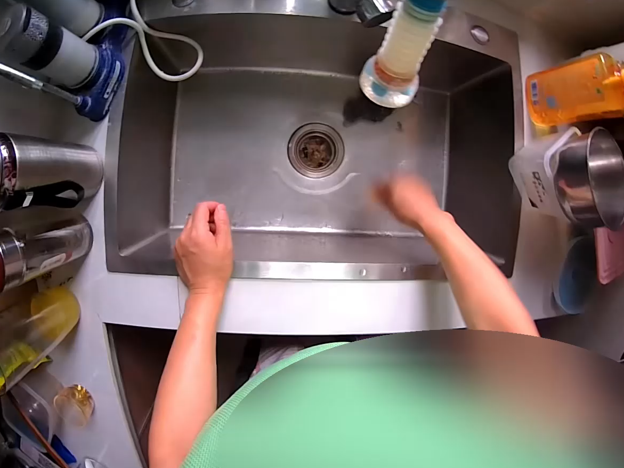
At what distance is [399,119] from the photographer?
64.8 cm

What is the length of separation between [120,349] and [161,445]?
42.8 centimetres

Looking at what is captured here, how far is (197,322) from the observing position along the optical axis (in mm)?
367

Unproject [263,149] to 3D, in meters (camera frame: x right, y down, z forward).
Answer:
(-0.095, -0.165, 0.625)

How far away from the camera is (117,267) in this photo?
16.28 inches

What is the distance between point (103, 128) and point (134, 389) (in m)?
0.553

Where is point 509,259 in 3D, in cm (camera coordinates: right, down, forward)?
(33.8, 4.1, 48.9)

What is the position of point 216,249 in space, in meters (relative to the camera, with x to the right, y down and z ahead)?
(-0.116, 0.018, 0.388)

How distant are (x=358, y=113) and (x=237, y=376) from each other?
0.550 m

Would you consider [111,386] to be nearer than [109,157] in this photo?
No

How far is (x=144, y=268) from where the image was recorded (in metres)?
0.421

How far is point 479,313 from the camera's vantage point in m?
0.329

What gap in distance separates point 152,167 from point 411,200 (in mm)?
473

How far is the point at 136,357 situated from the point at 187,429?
0.428m

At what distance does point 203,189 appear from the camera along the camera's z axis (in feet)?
2.017

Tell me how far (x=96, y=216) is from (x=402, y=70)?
43.4 centimetres

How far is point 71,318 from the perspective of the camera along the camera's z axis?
369 mm

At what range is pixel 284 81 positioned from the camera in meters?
0.601

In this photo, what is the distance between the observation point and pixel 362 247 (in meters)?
0.599

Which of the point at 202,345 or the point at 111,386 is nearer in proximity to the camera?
the point at 202,345
